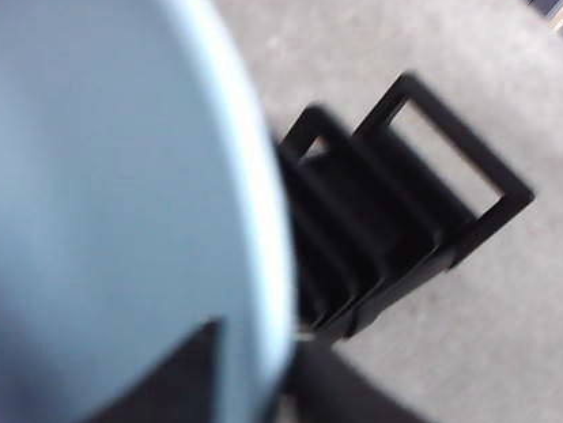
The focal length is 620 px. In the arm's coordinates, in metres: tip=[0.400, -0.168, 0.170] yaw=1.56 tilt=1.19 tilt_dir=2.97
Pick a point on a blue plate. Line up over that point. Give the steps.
Blue plate: at (41, 185)
Spot straight below the gripper: (253, 337)
Gap right in the picture ≈ -0.056 m
Gap up in the picture ≈ 0.073 m
Picture right, in the arm's axes = (cos(yaw), sin(yaw)) = (cos(1.56), sin(1.56)) = (0.011, 1.000)
Picture up, in the arm's axes = (-sin(yaw), cos(yaw)) = (-1.000, 0.011)
Move = gap right * picture right + gap up * picture up = -0.056 * (0.011, 1.000) + 0.073 * (-1.000, 0.011) = (-0.074, -0.055) m
Target = tip + move = (0.400, -0.168) + (-0.074, -0.055) = (0.326, -0.223) m
Distance to move = sqrt((-0.074)^2 + (-0.055)^2) = 0.092 m
Lined up before the move (within 0.02 m)? 0.092 >= 0.02, so no
